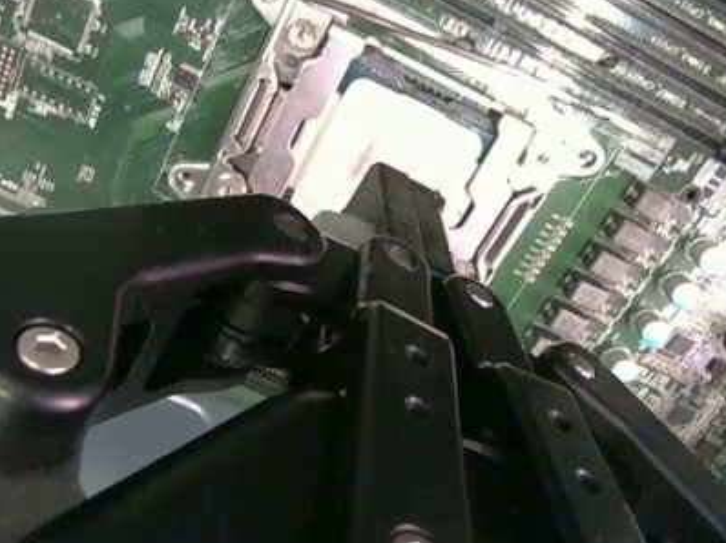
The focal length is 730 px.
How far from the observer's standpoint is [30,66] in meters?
0.19

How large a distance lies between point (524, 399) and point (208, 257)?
0.152 ft

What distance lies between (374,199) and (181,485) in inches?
3.44

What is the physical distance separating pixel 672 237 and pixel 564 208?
3.3 cm

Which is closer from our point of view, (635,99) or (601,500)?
(601,500)

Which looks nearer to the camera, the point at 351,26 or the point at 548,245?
the point at 351,26

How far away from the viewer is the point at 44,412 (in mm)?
66

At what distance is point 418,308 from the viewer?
11.3 cm

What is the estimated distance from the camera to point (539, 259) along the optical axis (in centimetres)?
21.1

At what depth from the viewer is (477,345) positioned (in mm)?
114

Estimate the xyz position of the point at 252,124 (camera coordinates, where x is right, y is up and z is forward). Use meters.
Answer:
(-0.029, 0.038, 0.187)

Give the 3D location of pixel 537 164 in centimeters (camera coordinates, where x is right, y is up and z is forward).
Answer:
(4.6, 2.9, 19.4)

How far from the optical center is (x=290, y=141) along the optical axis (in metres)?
0.19

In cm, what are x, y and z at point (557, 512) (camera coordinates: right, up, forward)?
(2.1, -2.6, 8.1)

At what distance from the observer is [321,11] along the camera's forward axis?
0.579 ft

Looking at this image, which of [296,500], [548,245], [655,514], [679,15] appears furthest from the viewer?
[548,245]

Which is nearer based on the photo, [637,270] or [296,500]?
[296,500]

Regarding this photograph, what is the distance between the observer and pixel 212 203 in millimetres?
108

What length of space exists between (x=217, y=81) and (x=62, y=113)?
45 mm

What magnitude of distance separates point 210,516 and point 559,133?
0.503 feet

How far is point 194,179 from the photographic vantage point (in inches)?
7.91

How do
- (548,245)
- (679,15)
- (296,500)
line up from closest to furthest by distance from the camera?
(296,500) < (679,15) < (548,245)

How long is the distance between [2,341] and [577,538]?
6.1cm
